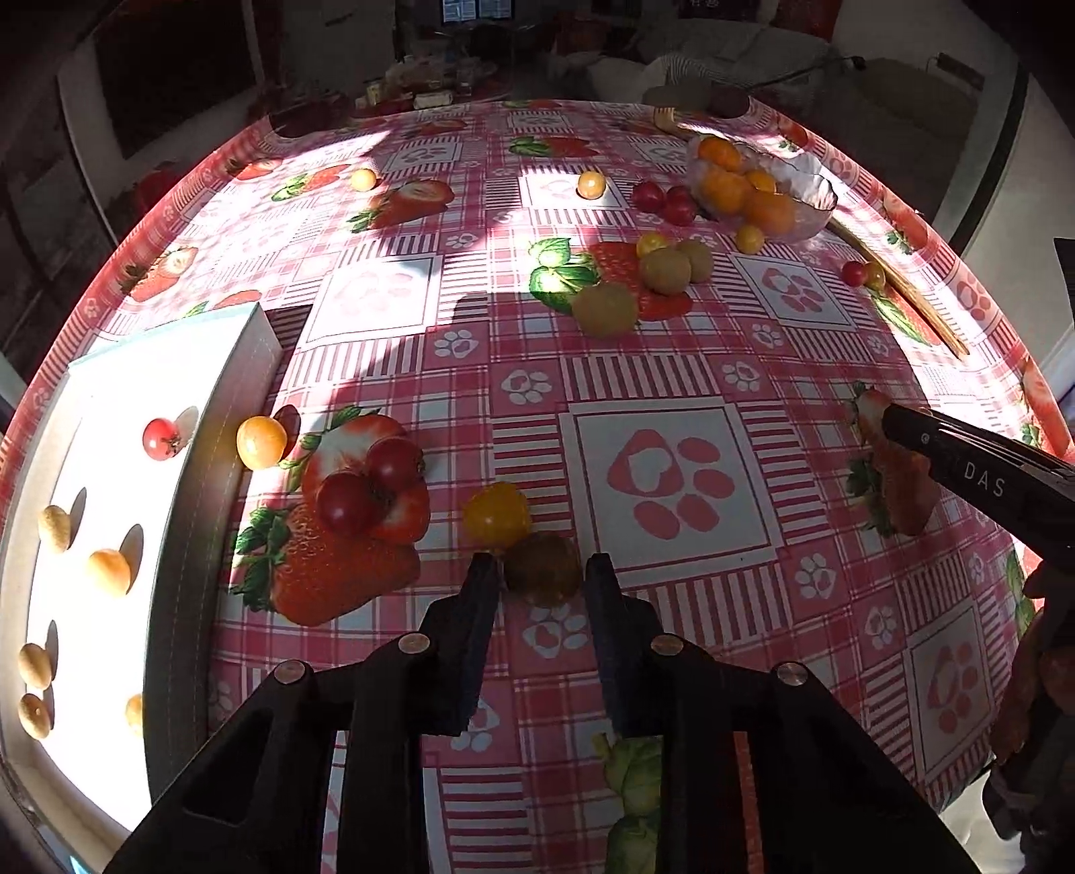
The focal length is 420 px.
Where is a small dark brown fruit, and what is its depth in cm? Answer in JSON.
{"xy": [543, 571], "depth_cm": 11.4}
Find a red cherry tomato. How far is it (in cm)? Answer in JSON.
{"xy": [394, 462], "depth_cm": 12.8}
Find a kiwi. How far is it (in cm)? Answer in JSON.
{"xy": [666, 268], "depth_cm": 18.1}
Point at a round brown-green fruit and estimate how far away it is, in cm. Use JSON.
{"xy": [606, 308], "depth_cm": 16.1}
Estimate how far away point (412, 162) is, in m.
0.300
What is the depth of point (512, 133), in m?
0.348
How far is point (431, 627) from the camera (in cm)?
8.6
